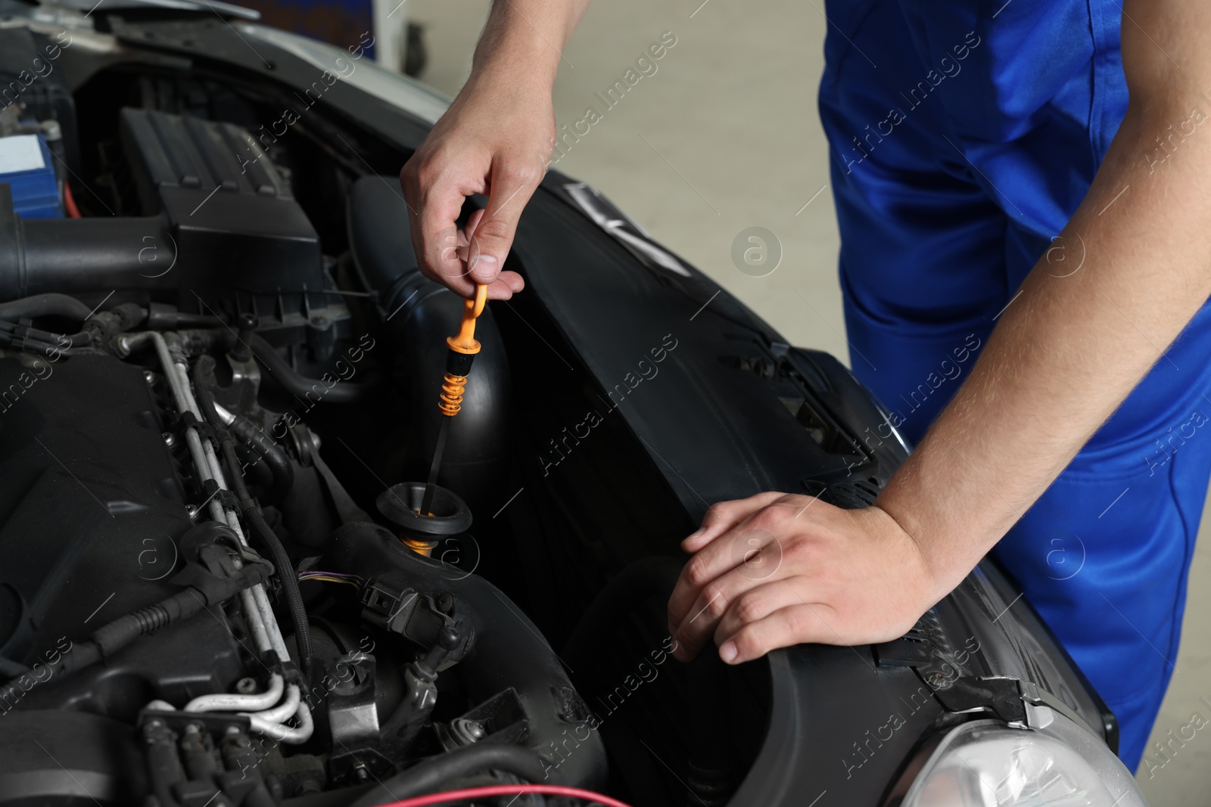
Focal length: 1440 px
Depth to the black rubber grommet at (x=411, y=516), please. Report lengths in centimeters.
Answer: 91.0
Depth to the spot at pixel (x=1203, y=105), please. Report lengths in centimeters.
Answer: 73.7
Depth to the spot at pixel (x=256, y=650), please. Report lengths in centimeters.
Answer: 79.7
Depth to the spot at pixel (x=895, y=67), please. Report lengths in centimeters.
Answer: 113.3
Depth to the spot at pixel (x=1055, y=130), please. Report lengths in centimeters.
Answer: 100.3
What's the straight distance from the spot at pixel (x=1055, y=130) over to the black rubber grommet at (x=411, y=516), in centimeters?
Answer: 51.8
